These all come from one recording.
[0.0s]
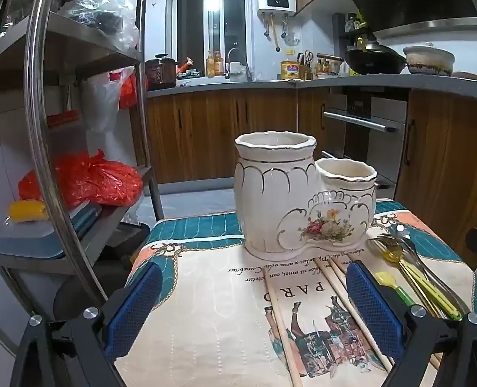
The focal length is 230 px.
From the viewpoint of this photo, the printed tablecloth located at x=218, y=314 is 185 mm away.
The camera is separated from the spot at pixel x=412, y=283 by 180 mm.
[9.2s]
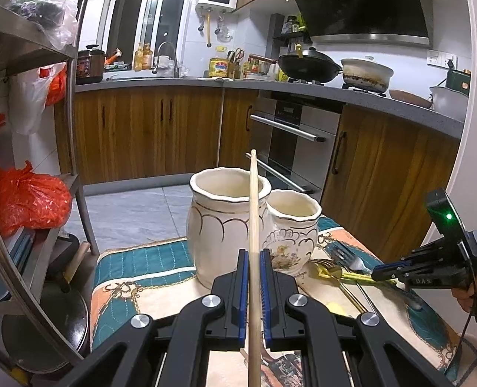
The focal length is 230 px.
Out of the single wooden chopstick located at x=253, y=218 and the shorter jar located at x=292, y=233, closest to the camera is the single wooden chopstick.
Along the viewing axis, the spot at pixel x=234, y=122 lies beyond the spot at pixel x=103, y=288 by 1190 mm.
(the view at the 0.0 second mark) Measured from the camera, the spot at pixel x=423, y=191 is 507 mm away.
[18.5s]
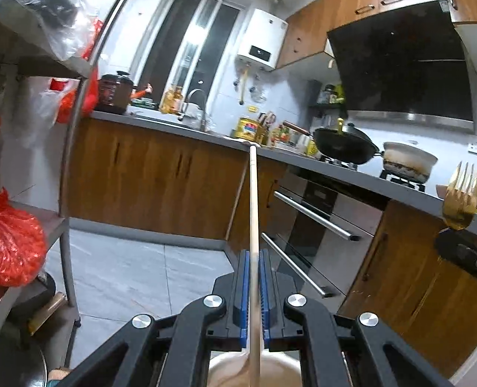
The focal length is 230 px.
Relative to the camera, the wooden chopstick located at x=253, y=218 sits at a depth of 146 mm.
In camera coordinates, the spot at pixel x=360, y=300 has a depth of 540 mm.
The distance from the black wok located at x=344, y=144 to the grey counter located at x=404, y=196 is 582 mm.
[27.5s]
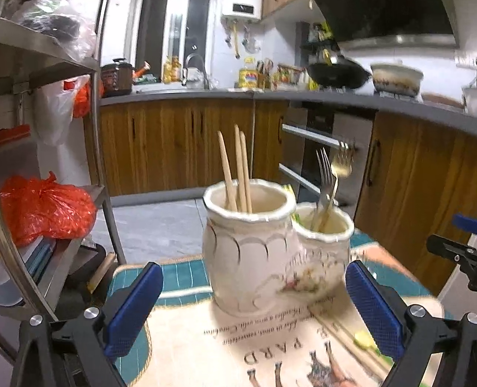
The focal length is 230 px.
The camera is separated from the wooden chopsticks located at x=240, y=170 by 238 mm.
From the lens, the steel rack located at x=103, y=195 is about 675 mm away.
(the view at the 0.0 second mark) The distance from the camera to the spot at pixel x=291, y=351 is 144 mm.
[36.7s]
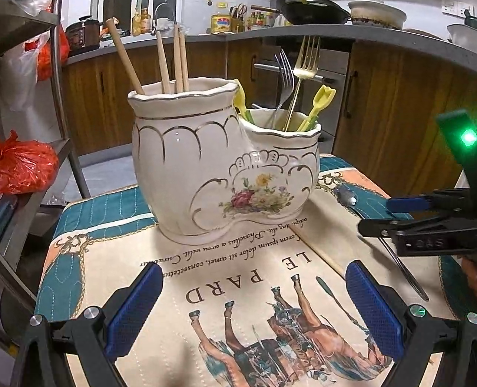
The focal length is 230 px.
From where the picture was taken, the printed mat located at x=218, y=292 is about 161 mm away.
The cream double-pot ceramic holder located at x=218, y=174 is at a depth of 160 mm.
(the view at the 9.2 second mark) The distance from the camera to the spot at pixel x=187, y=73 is 1803 mm.
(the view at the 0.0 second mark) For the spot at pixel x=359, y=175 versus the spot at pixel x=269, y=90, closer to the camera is the spot at pixel x=359, y=175.
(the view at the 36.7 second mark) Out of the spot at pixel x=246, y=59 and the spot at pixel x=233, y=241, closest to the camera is the spot at pixel x=233, y=241.
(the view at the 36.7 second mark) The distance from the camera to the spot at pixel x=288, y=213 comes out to 216 mm.
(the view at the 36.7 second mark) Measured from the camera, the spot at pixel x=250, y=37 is 956 mm away.
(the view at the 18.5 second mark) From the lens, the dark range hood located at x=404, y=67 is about 792 mm away.
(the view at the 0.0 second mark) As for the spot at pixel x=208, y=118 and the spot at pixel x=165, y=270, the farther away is the spot at pixel x=208, y=118.
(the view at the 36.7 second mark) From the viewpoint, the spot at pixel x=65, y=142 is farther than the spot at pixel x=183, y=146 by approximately 416 mm.
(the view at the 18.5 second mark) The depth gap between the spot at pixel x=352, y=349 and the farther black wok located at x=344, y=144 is 927 mm.
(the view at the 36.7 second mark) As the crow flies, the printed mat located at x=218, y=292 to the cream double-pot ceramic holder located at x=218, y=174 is 89 mm.
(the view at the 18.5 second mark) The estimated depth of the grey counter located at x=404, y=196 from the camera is 462 mm.
